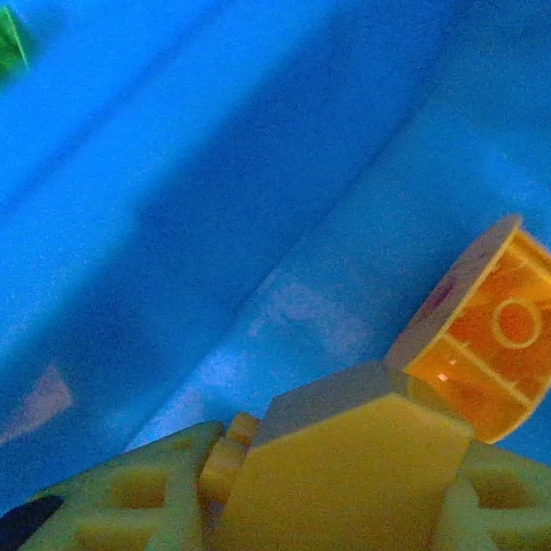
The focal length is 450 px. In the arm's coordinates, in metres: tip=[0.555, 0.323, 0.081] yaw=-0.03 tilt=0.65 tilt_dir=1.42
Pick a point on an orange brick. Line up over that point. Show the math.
Orange brick: at (502, 333)
Going straight down, the gripper lands at: (314, 447)
Offset right in the picture ≈ 0.053 m
Offset up in the picture ≈ 0.025 m
Picture right, in the arm's axes = (cos(yaw), sin(yaw)) = (cos(-0.03), sin(-0.03)) = (1.000, -0.030)
Picture up, in the arm's axes = (-sin(yaw), cos(yaw)) = (0.030, 1.000)
Move = offset right × picture right + offset up × picture up = 0.053 × (1.000, -0.030) + 0.025 × (0.030, 1.000) = (0.054, 0.023) m
Target = tip + move = (0.555, 0.323) + (0.054, 0.023) = (0.609, 0.346) m
Distance to move = √(0.054² + 0.023²) = 0.059 m
Lined up before the move (within 0.02 m)? 0.059 ≥ 0.02, so no
